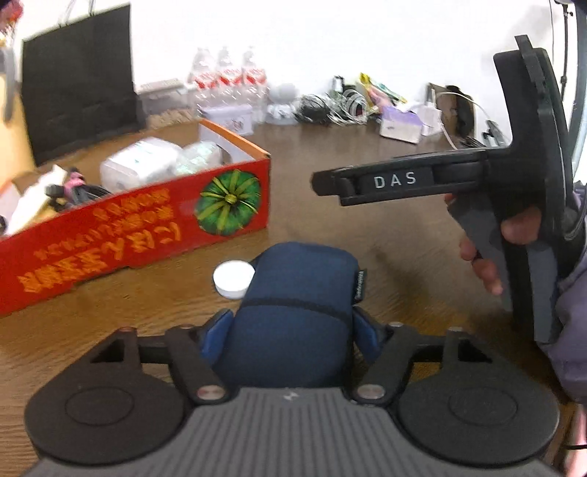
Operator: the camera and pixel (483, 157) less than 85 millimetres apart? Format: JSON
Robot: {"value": false}
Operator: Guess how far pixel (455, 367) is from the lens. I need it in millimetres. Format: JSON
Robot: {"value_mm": 63}
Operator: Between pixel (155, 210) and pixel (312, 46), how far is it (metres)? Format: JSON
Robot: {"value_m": 0.711}
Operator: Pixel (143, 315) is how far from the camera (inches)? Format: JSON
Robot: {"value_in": 6.5}
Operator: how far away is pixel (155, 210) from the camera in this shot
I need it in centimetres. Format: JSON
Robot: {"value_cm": 18.4}
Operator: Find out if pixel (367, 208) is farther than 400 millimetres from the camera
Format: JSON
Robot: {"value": false}
